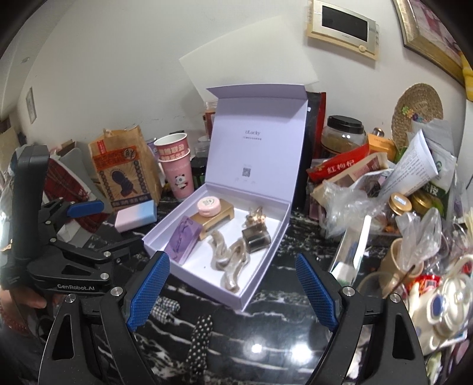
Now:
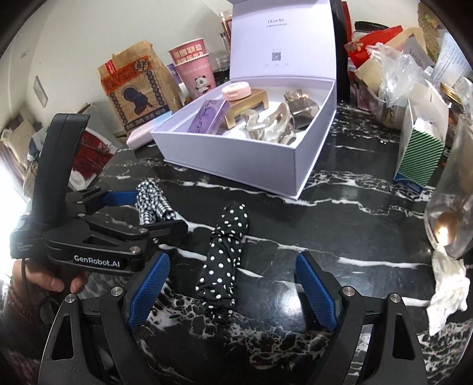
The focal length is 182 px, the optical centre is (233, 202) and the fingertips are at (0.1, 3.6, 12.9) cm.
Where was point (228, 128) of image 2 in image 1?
[200, 239]
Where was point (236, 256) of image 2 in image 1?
[206, 345]
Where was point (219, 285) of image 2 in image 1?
[199, 360]
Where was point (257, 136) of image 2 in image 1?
[221, 267]
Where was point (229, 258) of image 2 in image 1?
[203, 347]
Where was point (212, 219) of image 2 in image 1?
[190, 318]
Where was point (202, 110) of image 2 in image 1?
[181, 226]
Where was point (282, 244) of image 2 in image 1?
[232, 338]
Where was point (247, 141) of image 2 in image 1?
[214, 285]
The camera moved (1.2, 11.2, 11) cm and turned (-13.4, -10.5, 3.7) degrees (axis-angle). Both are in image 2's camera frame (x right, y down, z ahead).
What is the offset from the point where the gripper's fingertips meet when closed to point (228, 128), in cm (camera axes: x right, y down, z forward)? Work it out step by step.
Match in image 1: (200, 239)
Lens distortion: too large to triangulate
Depth ~ 27.9 cm
Right of the camera ~ -0.7 cm
Down from the camera ~ -12.0 cm
Offset = (right, down, depth) - fingertips = (-0.7, -12.0, 27.9) - (0.1, 3.6, 12.9) = (-0.8, -15.6, 15.0) cm
Between the fingers? no
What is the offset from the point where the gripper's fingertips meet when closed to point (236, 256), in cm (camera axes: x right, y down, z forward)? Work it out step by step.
Match in image 1: (206, 345)
Lens distortion: too large to triangulate
Depth ~ 13.6 cm
Right of the camera = (x - centre x) * depth / focal length = (236 - 233) * 13.6 / 182 = 0.2 cm
Down from the camera = (y - centre y) * depth / focal length = (256 - 202) * 13.6 / 182 = 4.0 cm
Offset = (right, down, depth) - fingertips = (0.2, 4.0, 13.6) - (0.1, 3.6, 12.9) = (0.1, 0.4, 0.7) cm
Between the fingers? maybe
